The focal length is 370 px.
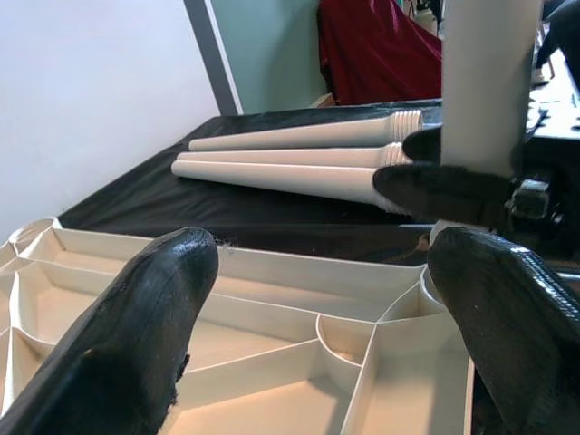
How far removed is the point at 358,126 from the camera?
0.426m

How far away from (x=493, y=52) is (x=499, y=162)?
0.043m

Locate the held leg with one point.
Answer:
[485,82]

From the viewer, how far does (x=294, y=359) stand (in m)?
0.235

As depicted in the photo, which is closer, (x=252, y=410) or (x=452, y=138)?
(x=452, y=138)

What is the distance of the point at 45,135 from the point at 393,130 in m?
0.532

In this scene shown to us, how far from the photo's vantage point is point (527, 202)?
0.470ft

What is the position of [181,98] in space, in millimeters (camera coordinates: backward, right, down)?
(-817, -264, -281)

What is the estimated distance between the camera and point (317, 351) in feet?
0.768

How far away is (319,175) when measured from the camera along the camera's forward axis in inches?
15.71

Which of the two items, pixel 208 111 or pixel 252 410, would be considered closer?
pixel 252 410

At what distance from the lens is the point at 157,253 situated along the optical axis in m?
0.077

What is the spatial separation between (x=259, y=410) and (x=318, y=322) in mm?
67

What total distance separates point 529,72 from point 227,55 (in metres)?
0.913

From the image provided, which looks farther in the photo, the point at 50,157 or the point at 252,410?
the point at 50,157

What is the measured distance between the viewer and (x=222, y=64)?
91.0 centimetres

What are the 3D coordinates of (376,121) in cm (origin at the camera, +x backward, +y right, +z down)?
(-41.7, 9.1, -11.5)

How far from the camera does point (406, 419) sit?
0.196m
